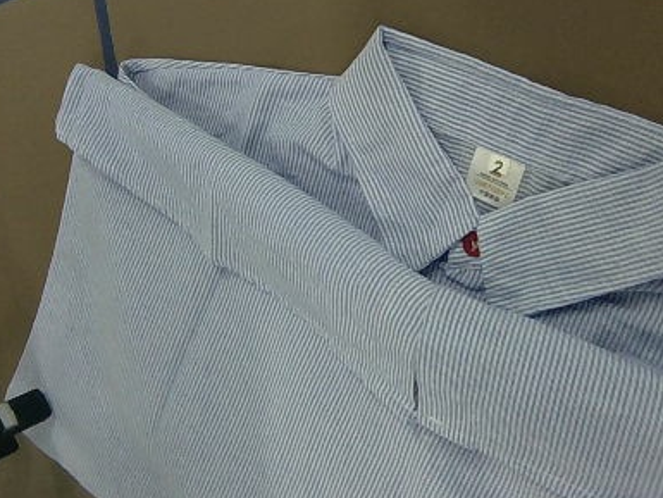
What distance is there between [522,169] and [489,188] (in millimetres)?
18

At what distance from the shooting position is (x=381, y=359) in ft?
1.291

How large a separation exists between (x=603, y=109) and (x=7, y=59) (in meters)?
0.400

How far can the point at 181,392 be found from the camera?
48.8cm

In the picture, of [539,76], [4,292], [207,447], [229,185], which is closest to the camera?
[539,76]

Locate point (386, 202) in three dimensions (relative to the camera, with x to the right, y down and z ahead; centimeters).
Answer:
(2.7, -2.3, 39.4)

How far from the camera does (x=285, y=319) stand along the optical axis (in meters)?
0.441

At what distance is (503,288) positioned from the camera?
37.3cm

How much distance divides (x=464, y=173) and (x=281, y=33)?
5.04 inches

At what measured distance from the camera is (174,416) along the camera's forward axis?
494 millimetres

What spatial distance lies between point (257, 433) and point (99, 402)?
0.127 metres

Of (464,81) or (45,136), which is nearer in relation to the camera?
(464,81)

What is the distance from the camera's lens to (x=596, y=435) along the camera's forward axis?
1.098ft

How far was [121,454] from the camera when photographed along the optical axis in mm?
523

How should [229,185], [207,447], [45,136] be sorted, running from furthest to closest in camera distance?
[45,136] > [207,447] > [229,185]

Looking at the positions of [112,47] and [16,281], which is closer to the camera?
[112,47]

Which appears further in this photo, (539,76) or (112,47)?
(112,47)

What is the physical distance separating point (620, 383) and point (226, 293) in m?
0.223

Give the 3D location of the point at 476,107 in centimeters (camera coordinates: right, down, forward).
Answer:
(6.7, -6.6, 36.5)

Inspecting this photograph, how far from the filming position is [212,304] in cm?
46.6

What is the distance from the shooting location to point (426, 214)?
0.386 m

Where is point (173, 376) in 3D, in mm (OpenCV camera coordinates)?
(-96, 77, 490)

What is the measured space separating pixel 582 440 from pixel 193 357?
0.769 ft
